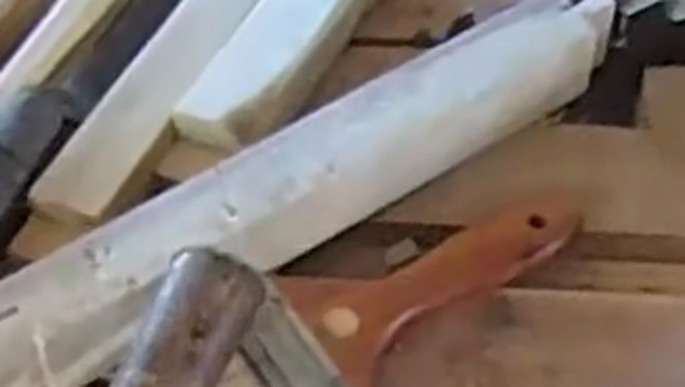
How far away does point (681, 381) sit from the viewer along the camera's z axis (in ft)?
1.484

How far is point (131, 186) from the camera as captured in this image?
1.607ft

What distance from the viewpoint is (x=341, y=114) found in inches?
19.72

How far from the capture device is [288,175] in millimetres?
471

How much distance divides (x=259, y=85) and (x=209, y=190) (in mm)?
73

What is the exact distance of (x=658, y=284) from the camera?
1.641 feet

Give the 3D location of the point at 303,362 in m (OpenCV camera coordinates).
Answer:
(-0.015, 0.063, 0.443)

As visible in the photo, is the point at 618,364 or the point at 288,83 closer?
the point at 618,364

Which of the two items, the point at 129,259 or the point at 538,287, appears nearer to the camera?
the point at 129,259

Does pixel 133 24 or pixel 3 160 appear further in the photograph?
pixel 133 24

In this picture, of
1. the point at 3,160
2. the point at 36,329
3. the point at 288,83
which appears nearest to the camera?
the point at 36,329

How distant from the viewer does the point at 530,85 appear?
20.66 inches

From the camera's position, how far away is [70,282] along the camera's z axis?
0.436 meters

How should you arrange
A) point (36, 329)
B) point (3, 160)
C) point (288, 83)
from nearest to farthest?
point (36, 329), point (3, 160), point (288, 83)

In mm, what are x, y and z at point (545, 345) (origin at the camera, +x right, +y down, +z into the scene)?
(76, 58, 463)

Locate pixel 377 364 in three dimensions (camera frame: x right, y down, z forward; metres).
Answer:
(0.012, 0.064, 0.448)

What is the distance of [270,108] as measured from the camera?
511mm

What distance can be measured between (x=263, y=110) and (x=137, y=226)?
0.283 ft

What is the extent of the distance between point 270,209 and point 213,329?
0.229 ft

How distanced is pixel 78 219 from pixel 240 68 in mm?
105

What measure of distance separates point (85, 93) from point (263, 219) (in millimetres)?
113

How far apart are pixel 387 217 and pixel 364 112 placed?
0.046m

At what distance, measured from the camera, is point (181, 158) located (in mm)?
506
